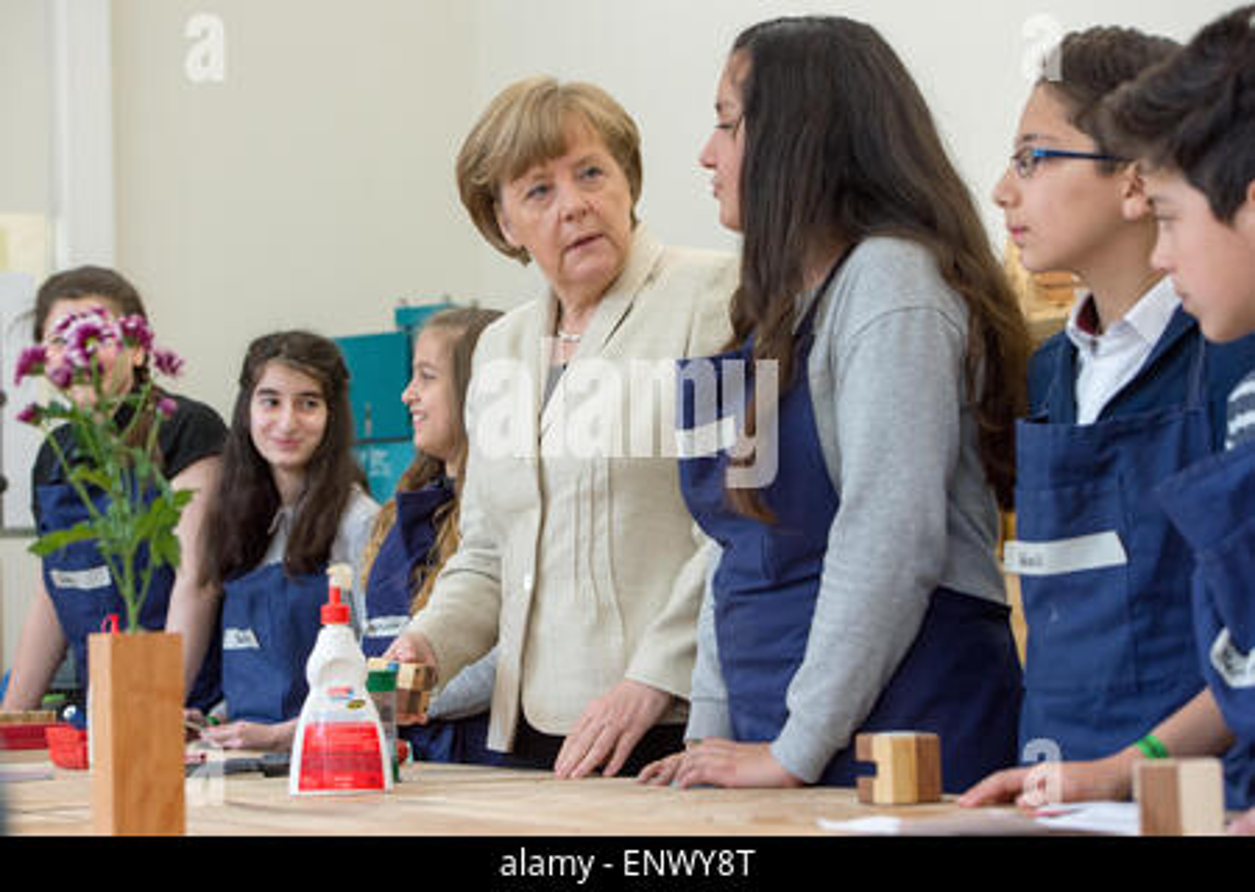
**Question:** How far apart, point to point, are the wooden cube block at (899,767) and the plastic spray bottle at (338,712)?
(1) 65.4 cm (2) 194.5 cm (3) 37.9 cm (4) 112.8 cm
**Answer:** (1)

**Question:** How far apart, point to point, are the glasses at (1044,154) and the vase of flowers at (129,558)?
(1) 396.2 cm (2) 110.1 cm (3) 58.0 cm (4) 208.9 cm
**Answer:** (2)

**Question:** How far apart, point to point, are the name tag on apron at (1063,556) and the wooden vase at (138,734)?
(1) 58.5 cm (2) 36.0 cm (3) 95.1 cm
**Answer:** (3)

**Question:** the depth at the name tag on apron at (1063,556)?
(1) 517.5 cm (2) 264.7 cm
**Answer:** (2)

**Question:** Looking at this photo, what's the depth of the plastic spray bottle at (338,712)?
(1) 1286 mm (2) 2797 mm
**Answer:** (2)

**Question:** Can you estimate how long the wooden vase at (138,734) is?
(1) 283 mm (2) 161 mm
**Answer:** (2)

